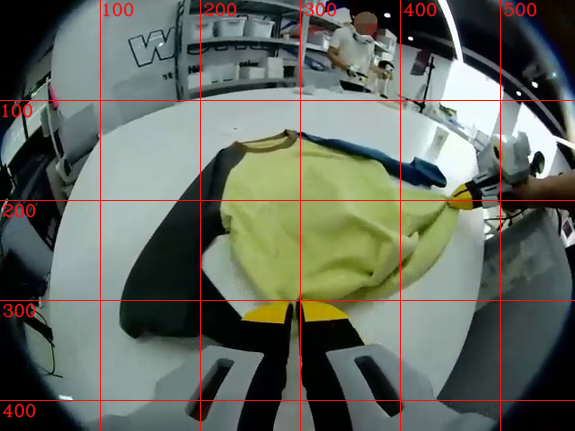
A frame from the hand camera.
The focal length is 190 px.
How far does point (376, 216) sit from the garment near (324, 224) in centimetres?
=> approx. 7.5cm
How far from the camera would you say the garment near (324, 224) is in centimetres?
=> approx. 18.8cm
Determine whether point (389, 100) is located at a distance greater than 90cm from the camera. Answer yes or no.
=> yes
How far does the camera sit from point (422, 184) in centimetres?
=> approx. 32.9cm
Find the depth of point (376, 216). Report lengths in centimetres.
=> approx. 21.4cm
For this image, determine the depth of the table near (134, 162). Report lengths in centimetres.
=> approx. 30.8cm
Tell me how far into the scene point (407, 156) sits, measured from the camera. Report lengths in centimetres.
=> approx. 42.1cm
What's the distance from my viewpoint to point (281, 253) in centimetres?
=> approx. 17.0cm
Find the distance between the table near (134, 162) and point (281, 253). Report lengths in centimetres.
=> approx. 39.8cm
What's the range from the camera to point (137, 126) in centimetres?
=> approx. 49.7cm
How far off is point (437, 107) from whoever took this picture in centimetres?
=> approx. 237.5cm
